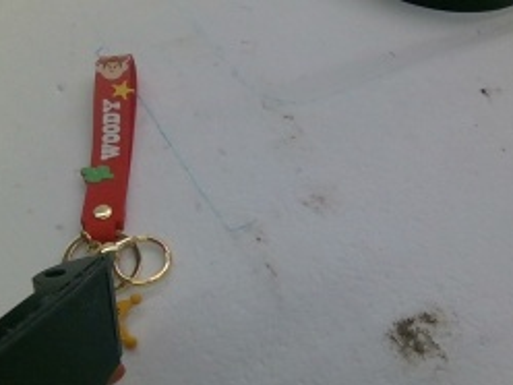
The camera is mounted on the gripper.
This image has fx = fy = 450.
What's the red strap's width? 17 mm
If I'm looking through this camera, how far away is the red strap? 197 mm
